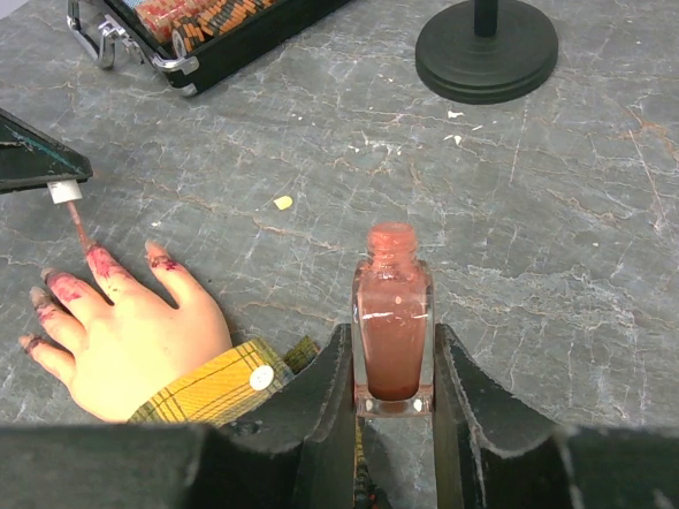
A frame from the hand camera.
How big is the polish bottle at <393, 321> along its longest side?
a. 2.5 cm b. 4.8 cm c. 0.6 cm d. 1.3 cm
b.
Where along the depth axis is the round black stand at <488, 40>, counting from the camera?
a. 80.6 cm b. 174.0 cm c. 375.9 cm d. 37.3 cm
d.
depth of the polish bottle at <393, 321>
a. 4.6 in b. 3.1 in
a.
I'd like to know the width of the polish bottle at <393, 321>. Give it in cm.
1.9 cm
